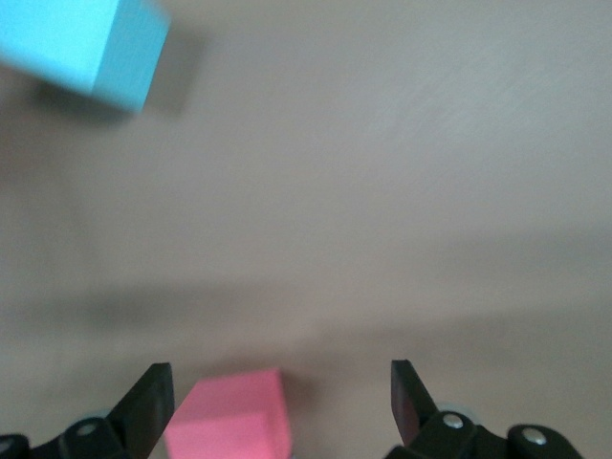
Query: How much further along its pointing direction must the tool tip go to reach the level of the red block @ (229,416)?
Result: 4.7 centimetres
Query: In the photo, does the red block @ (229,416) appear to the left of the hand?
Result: Yes
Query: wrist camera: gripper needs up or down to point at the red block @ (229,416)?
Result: Down
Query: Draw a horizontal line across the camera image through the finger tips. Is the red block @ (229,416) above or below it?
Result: Below
